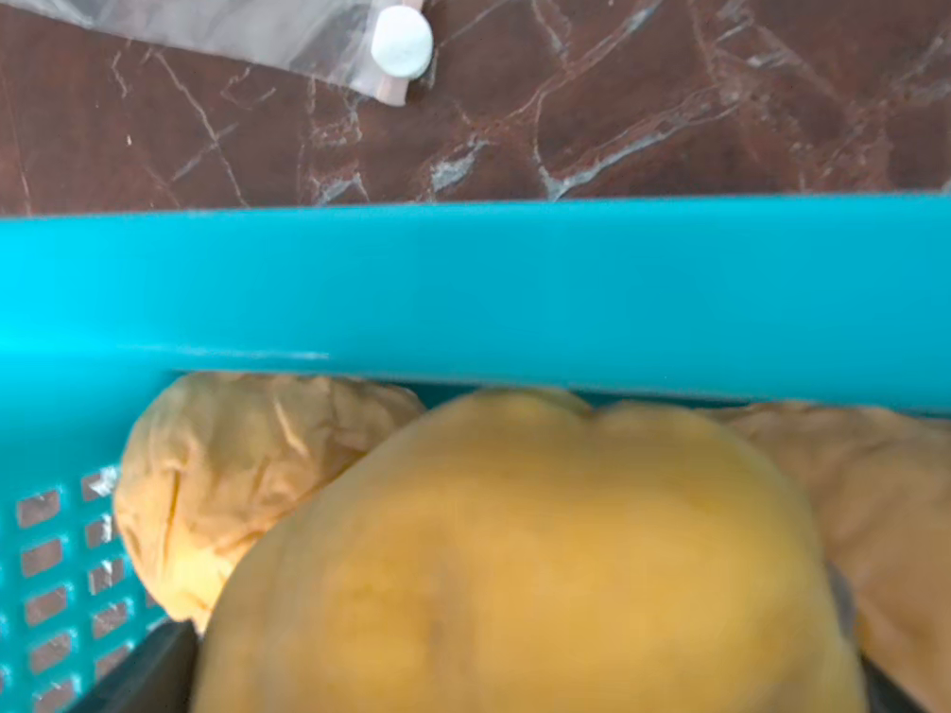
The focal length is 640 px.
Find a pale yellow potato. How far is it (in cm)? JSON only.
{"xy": [524, 646], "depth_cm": 6.5}
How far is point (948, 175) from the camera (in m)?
0.138
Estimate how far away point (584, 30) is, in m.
0.156
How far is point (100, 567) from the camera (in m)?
0.158
